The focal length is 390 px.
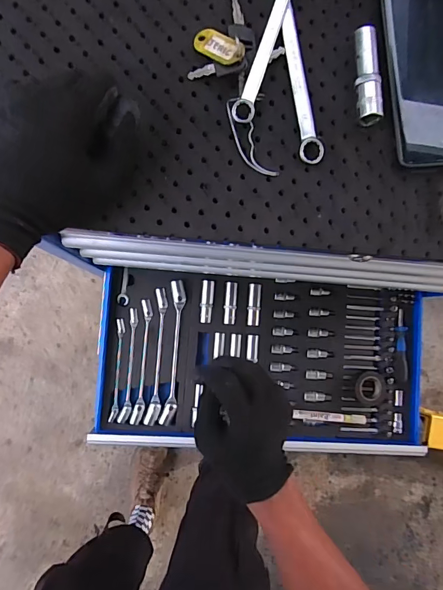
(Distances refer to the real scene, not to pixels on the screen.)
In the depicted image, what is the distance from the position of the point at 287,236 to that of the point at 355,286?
1.495ft

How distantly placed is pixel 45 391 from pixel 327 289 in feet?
3.081

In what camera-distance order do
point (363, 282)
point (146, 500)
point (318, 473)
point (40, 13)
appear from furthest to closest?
point (318, 473) > point (146, 500) > point (363, 282) > point (40, 13)

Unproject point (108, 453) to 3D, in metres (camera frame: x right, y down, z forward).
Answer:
(-0.358, 0.502, 1.238)

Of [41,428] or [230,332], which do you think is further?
[41,428]

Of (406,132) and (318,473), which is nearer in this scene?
(406,132)

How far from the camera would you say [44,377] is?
4.008 ft

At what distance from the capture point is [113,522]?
1.020 meters

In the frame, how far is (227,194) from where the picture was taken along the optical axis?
1.091 ft

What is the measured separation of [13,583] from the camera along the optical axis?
1.177 m

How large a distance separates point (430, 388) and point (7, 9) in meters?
1.535

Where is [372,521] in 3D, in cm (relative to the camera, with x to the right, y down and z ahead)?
(51.4, 77.2, 132.8)

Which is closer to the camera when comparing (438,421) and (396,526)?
(438,421)

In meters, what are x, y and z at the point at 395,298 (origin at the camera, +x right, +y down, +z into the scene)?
(0.333, 0.007, 0.748)

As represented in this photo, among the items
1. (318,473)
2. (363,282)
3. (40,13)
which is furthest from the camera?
(318,473)

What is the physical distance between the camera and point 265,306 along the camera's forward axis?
733mm

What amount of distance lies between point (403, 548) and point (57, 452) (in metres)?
1.211

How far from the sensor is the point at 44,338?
4.046 ft

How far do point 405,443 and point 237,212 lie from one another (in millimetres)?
633

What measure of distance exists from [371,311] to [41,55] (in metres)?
0.657

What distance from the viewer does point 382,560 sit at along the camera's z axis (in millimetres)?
1324

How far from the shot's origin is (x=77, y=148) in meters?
0.275

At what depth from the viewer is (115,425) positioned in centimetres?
69.4
